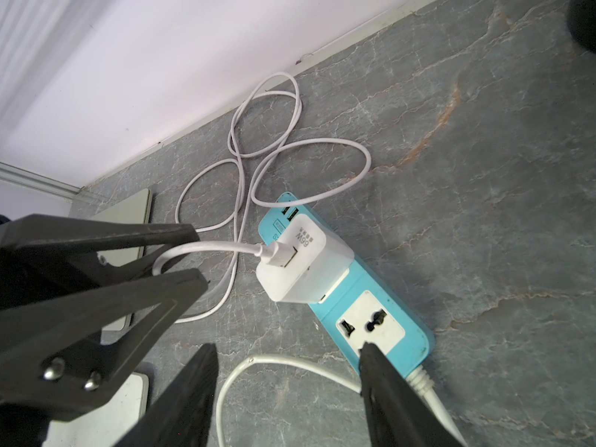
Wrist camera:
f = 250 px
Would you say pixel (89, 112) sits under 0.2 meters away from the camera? No
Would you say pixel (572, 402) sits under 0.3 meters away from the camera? Yes
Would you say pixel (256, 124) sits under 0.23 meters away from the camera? No
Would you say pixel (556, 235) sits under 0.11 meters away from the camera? No
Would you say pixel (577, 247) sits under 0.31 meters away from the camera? Yes
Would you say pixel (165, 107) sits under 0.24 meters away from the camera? No
